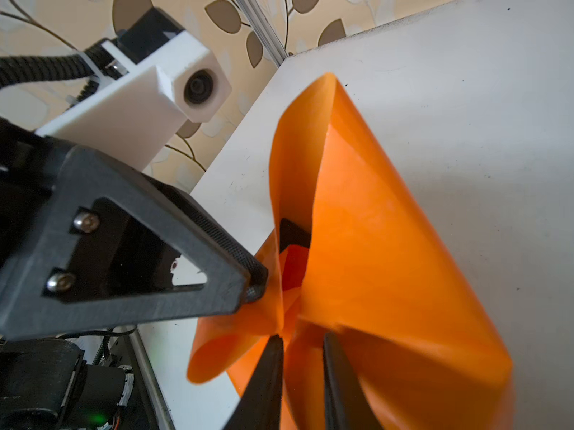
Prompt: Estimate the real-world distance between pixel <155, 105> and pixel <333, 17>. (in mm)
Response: 602 millimeters

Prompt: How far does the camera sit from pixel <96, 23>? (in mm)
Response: 498 millimeters

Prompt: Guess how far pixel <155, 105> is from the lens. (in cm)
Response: 13.6 centimeters

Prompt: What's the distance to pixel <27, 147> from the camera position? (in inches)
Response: 4.0 inches

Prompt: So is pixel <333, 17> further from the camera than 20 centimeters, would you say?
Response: Yes

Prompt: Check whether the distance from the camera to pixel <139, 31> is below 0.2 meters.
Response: Yes

